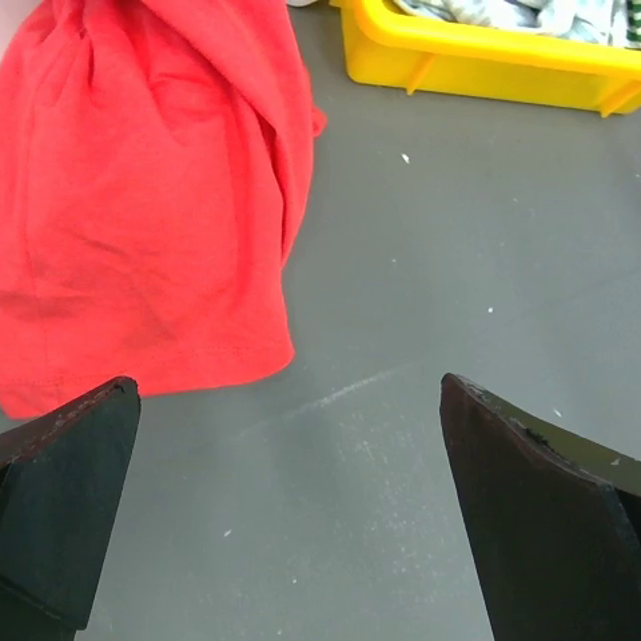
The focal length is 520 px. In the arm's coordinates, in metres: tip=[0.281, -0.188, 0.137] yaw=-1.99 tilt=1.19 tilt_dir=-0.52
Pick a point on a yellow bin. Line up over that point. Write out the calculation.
Yellow bin: pixel (393, 50)
Spot straight below the gripper: (231, 429)
Offset right in the picture ≈ 0.078 m
Offset up in the picture ≈ 0.206 m
Picture right, in the arm's axes = (cos(yaw), sin(yaw)) = (cos(-1.99), sin(-1.99)) = (-0.407, -0.913)
Picture up, in the arm's axes = (-sin(yaw), cos(yaw)) = (0.913, -0.407)
Move = offset right × picture right + offset up × picture up = 0.078 × (-0.407, -0.913) + 0.206 × (0.913, -0.407) = (0.156, -0.155) m
New position = tip + move = (0.281, -0.188) + (0.156, -0.155) = (0.437, -0.343) m
Distance to move = √(0.156² + (-0.155)²) = 0.220 m
Lined up before the move (within 0.02 m)? 0.220 ≥ 0.02, so no
